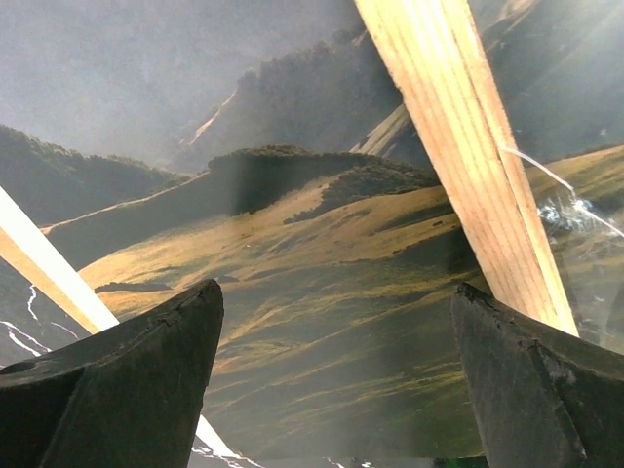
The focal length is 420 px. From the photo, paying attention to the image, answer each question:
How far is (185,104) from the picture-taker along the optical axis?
125mm

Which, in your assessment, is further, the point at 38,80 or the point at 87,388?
the point at 38,80

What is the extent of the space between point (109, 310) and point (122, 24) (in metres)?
0.13

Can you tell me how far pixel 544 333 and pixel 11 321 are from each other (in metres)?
0.25

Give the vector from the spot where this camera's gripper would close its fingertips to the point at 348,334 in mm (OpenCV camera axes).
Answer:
(7, 24, 31)

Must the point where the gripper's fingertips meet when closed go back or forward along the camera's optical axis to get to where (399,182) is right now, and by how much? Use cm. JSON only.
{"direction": "back", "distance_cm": 2.0}

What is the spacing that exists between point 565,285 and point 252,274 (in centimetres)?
11.4

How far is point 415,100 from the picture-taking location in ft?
0.35

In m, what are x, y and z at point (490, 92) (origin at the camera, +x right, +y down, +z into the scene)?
(0.045, -0.035, 0.102)

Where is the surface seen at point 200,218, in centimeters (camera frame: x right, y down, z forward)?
(-3.9, -0.5, 15.3)

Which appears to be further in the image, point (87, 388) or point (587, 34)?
point (587, 34)

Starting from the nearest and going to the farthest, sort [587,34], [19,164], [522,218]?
[587,34], [522,218], [19,164]

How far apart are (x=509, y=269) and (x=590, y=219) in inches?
1.11

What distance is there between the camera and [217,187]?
0.14 meters

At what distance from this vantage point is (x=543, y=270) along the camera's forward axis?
0.420ft

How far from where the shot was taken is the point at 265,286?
16.9cm

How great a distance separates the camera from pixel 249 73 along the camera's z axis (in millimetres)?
116

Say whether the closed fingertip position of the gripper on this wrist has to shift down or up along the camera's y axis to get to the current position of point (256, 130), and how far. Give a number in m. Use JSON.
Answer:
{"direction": "up", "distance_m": 0.050}

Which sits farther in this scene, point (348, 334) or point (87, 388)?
point (348, 334)

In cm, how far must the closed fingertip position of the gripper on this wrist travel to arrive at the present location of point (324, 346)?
5.0

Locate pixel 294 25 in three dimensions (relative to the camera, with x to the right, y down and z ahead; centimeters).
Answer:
(-0.4, -5.2, 10.6)

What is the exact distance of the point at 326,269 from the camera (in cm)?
15.8

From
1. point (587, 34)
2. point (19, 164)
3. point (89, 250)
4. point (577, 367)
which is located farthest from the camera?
point (89, 250)

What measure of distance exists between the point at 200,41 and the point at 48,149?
0.07 m

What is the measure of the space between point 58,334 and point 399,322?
0.584 ft

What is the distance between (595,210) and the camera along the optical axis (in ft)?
0.40

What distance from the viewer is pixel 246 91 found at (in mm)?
120
